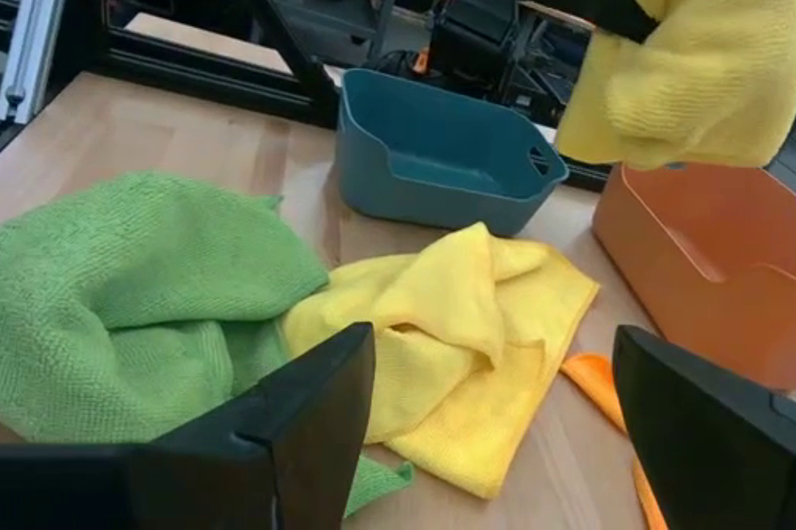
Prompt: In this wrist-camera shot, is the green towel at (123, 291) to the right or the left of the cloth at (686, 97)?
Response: left

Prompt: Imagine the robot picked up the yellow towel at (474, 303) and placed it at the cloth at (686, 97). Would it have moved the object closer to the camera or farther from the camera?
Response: closer

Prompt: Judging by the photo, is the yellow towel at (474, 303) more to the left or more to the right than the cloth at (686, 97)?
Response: left

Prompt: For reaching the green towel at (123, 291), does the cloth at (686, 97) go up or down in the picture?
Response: down

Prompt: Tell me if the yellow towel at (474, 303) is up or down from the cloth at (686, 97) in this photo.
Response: down

